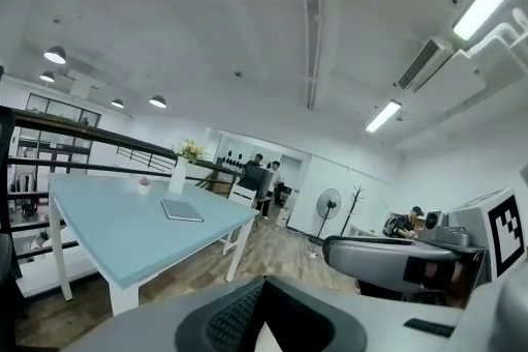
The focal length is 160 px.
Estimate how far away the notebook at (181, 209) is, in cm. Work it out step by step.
Physical size ≈ 15.9 cm
Opposite edges: (162, 207), (197, 212)
Apparent size = √((197 − 162)² + (212 − 207)²) = 35 px
Depth = focal length × physical size ÷ apparent size = 160 × 15.9 ÷ 35 = 72.7 cm
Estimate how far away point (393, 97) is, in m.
2.230
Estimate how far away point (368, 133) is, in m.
3.602
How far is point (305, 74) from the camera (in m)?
2.722
